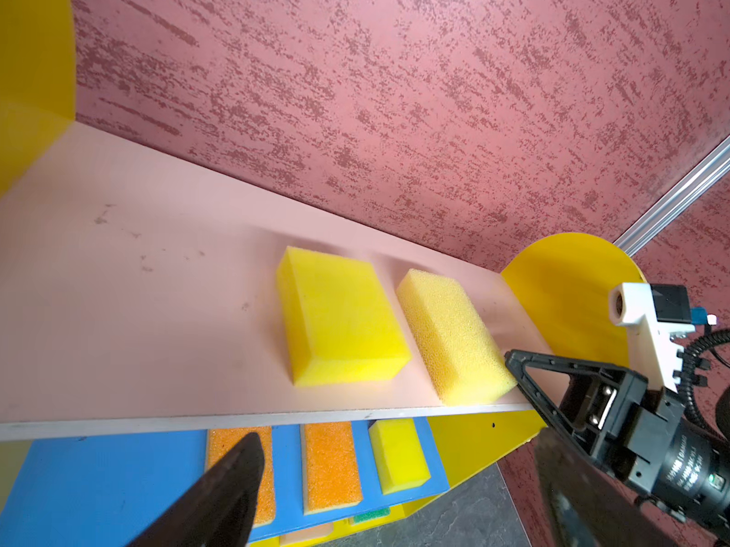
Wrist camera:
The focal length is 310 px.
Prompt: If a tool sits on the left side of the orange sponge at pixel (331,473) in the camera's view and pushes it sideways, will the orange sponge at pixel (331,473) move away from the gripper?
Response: no

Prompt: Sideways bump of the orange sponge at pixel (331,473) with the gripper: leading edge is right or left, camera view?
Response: left

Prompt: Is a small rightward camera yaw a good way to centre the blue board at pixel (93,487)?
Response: no

